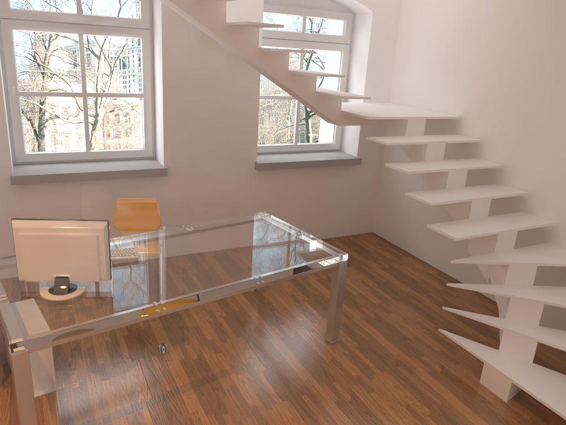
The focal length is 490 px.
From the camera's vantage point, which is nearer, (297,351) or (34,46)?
(297,351)

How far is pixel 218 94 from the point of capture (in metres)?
4.81

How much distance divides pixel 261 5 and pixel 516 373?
384 cm

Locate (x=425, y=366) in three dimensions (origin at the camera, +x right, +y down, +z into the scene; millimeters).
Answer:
(1055, 1136, 3632)

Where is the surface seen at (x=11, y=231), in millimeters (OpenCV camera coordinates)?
(-2407, 164, 4344)

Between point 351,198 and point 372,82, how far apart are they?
1381 millimetres

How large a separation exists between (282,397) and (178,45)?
3.18m

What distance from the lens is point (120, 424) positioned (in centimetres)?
290

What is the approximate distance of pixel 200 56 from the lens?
4.62 m

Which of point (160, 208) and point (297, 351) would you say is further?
point (160, 208)

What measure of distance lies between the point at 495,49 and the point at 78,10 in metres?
3.75

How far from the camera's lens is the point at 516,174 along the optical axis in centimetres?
435

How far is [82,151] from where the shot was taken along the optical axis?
472 centimetres

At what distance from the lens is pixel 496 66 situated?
4.43 metres

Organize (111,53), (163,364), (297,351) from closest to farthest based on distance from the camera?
(163,364) → (297,351) → (111,53)

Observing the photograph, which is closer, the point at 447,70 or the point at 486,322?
the point at 486,322

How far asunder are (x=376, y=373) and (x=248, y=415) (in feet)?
3.31

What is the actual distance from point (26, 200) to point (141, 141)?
254 cm

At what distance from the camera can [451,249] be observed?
16.8 ft

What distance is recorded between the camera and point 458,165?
4.30 metres

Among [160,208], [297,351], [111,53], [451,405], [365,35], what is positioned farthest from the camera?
[111,53]

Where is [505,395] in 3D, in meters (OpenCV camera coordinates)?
(1.50, 1.23, 3.30)

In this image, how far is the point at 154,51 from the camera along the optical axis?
4706mm
